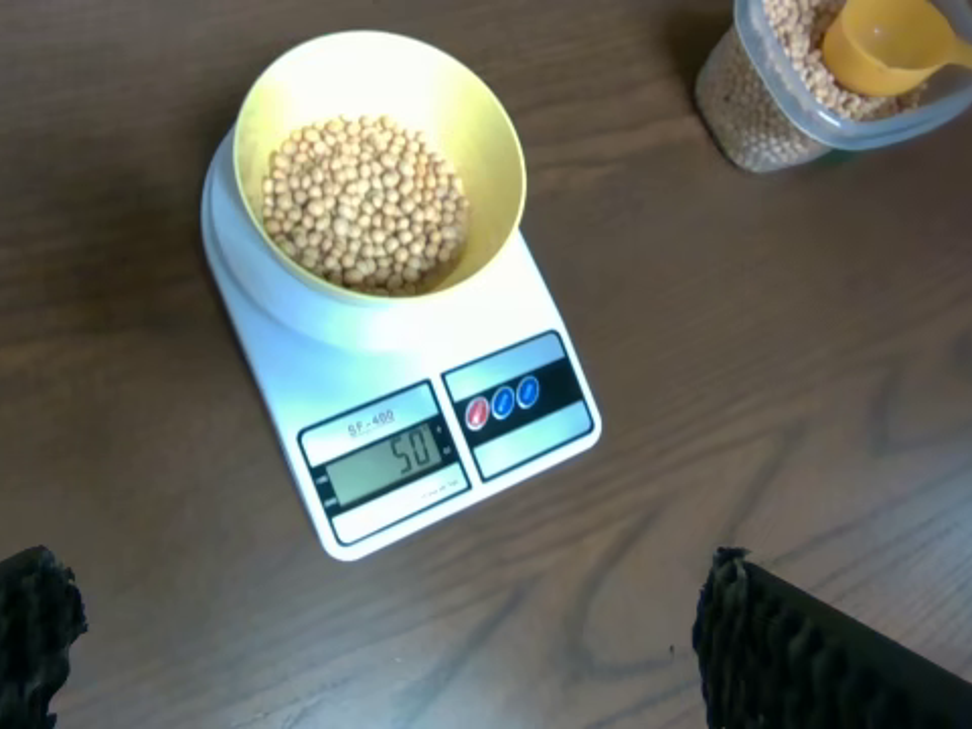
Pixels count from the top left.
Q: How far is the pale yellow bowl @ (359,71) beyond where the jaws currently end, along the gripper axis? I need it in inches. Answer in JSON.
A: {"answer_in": 9.6}
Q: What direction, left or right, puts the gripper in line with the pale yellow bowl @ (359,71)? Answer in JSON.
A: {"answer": "left"}
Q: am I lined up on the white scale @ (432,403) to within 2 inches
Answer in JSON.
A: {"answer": false}
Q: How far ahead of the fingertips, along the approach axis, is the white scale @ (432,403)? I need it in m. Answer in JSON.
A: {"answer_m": 0.198}
